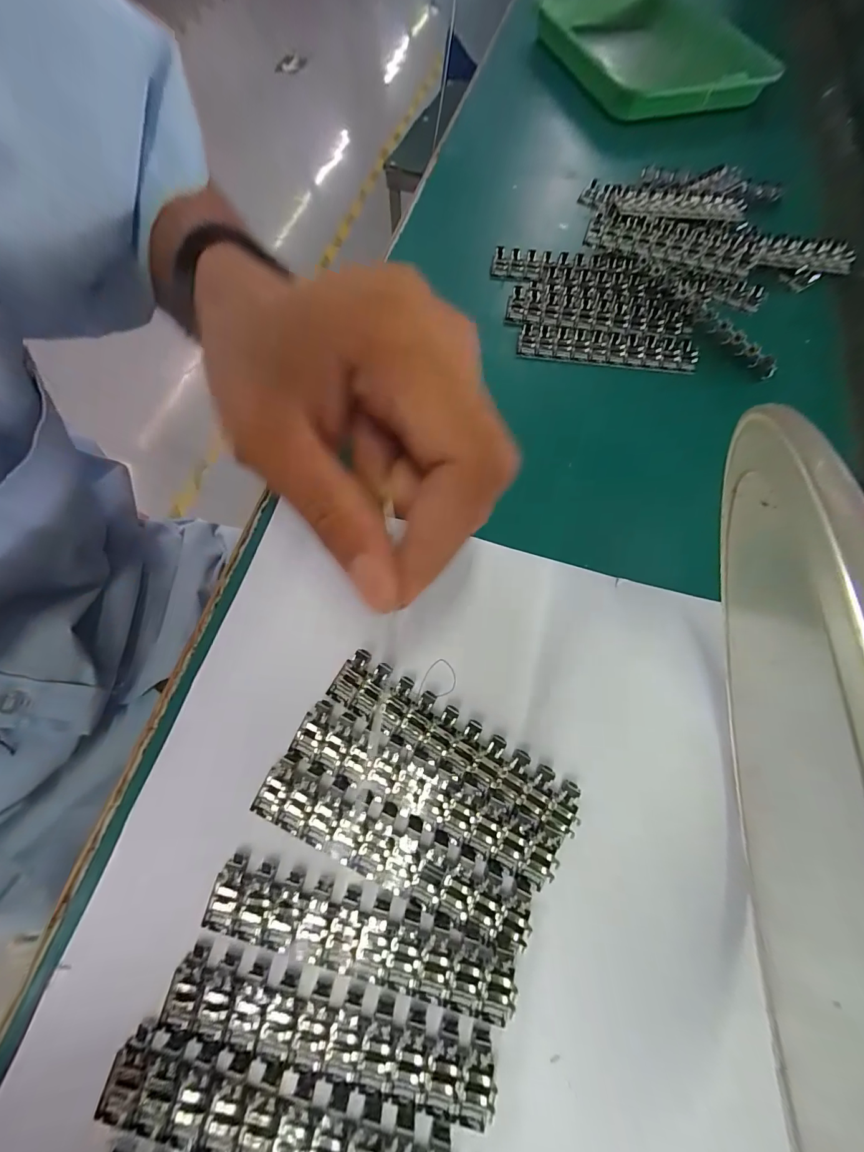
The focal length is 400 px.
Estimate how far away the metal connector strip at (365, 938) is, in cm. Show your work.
Edge pixels: (216, 876), (515, 972)
Real size ≈ 11.1 cm
Size in the image = sqrt((515 - 216)^2 + (972 - 876)^2) = 314 px
Depth = focal length * real size / size in the image = 400 * 11.1 / 314 = 14.1 cm
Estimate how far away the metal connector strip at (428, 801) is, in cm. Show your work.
Edge pixels: (300, 725), (550, 878)
Real size ≈ 11.5 cm
Size in the image = sqrt((550 - 300)^2 + (878 - 725)^2) = 293 px
Depth = focal length * real size / size in the image = 400 * 11.5 / 293 = 15.7 cm
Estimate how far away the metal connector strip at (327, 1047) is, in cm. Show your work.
Edge pixels: (169, 987), (495, 1097)
Real size ≈ 11.4 cm
Size in the image = sqrt((495 - 169)^2 + (1097 - 987)^2) = 344 px
Depth = focal length * real size / size in the image = 400 * 11.4 / 344 = 13.3 cm
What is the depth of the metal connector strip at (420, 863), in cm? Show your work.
Edge pixels: (270, 770), (529, 908)
Real size ≈ 11.1 cm
Size in the image = sqrt((529 - 270)^2 + (908 - 770)^2) = 293 px
Depth = focal length * real size / size in the image = 400 * 11.1 / 293 = 15.2 cm
